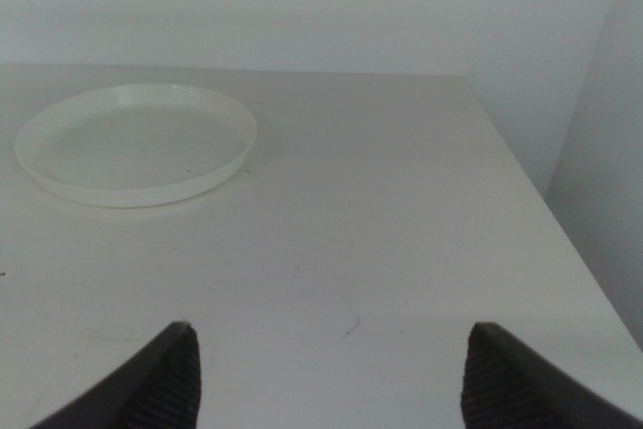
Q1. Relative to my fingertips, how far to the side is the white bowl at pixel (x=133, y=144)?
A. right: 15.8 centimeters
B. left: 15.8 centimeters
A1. B. left: 15.8 centimeters

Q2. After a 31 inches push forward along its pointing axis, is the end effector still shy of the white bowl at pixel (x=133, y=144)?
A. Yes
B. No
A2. B. No

